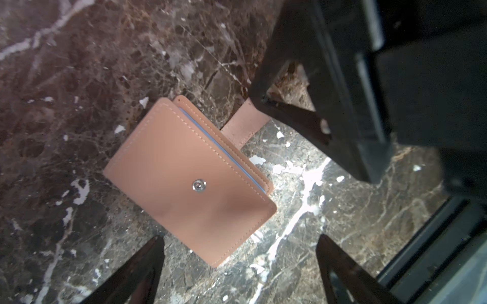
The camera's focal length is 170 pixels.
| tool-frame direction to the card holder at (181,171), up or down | up |
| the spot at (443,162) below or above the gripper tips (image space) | above |
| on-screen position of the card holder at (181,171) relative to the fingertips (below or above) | above |
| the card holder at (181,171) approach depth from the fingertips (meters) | 0.033 |
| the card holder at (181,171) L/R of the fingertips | left |
